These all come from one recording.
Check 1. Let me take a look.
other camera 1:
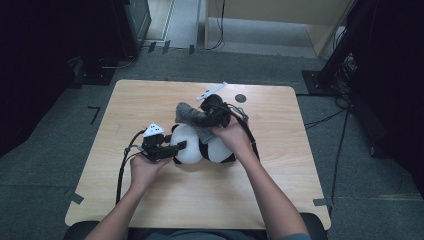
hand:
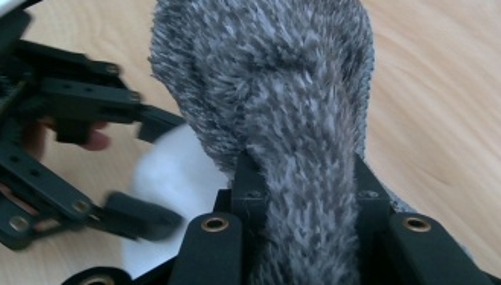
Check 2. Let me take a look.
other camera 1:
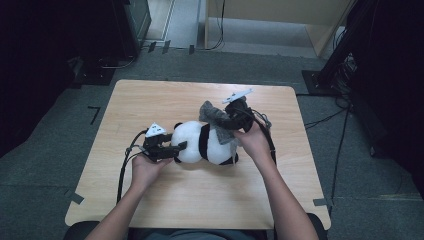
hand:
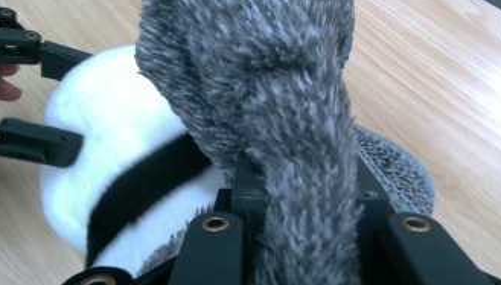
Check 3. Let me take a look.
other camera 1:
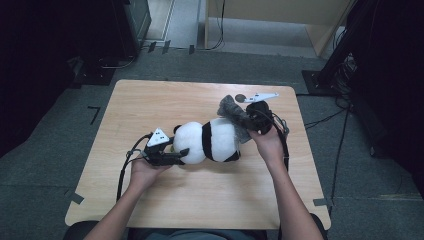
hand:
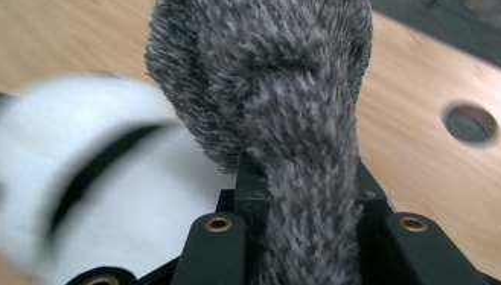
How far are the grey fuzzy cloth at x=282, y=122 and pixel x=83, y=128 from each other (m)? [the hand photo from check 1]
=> 0.176 m.
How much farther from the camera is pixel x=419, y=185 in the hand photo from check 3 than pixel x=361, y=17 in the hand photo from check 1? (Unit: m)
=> 0.152 m.
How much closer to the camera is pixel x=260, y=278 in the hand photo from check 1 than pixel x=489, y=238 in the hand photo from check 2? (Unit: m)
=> 0.147 m.
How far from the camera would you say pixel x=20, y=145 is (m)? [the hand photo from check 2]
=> 0.176 m.
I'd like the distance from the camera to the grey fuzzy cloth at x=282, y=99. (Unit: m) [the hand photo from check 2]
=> 0.082 m.
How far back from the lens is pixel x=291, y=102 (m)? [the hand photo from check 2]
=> 0.082 m.
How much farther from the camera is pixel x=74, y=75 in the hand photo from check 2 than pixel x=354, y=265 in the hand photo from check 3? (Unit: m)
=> 0.123 m.
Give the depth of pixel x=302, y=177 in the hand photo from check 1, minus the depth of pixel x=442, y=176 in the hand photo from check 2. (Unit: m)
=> -0.166 m.
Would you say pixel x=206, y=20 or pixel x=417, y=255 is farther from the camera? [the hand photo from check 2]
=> Pixel x=206, y=20.
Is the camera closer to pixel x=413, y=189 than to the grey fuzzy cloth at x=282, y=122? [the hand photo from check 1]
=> No.
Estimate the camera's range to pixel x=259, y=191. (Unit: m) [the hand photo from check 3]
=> 0.083 m.
